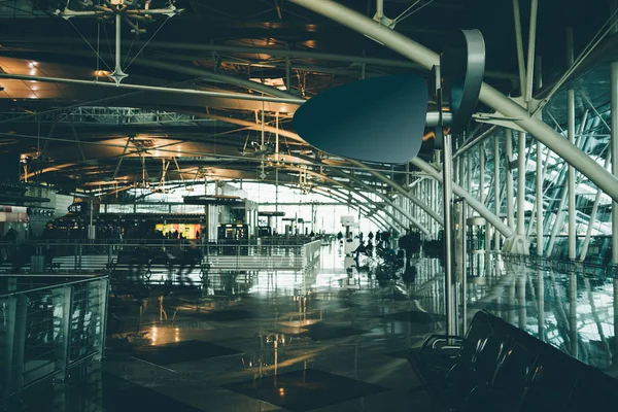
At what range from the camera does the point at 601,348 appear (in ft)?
28.2

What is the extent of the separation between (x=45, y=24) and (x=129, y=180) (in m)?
52.5

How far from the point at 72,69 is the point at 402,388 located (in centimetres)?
2649

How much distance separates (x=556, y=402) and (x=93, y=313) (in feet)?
19.4

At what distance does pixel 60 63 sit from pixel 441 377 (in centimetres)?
2752

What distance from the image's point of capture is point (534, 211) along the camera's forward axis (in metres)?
35.7

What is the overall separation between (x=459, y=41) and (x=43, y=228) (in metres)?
48.1

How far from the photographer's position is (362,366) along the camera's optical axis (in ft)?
25.0

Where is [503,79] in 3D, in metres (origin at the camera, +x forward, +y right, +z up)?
(30.92, 9.69, 6.30)

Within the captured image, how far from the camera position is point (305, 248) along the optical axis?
1075 inches

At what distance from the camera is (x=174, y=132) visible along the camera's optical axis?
46.8 meters

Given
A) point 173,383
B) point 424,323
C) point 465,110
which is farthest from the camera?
point 424,323

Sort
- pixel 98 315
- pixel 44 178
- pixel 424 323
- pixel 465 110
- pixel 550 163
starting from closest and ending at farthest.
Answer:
1. pixel 465 110
2. pixel 98 315
3. pixel 424 323
4. pixel 550 163
5. pixel 44 178

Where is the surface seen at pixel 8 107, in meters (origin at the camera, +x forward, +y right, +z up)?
(34.69, -16.81, 5.51)

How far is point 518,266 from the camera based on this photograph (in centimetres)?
2861

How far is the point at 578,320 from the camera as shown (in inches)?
445

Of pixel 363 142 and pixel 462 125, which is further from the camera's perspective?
pixel 462 125

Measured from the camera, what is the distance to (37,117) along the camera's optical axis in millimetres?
40594

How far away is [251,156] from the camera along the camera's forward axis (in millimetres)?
47625

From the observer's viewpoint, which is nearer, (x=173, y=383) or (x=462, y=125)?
(x=462, y=125)

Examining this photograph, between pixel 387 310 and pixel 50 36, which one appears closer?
pixel 387 310

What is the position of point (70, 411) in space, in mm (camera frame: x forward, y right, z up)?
(5578, -2147, -1850)

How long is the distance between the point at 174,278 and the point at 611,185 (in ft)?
45.4
